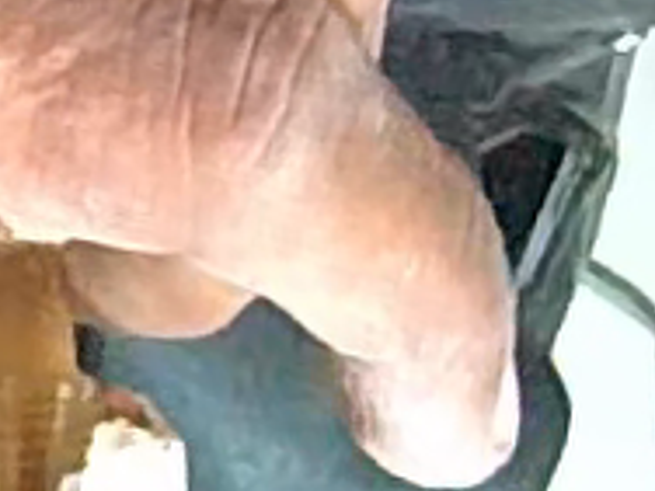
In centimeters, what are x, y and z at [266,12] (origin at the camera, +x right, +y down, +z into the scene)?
(-0.5, -1.7, 14.3)

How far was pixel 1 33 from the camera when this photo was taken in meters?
0.139

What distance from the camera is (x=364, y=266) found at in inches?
6.02

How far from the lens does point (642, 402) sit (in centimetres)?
66.2

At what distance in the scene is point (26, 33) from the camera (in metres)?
0.139

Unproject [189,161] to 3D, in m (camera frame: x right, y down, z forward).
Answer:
(-0.010, -0.006, 0.142)

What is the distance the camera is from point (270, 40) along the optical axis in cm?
14.2

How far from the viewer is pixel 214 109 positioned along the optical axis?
0.141 metres

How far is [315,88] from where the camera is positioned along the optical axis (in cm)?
14.4

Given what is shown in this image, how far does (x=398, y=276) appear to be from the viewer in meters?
0.156

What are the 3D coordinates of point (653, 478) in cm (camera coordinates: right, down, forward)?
(10.7, 7.7, 65.5)

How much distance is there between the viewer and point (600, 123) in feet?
2.057
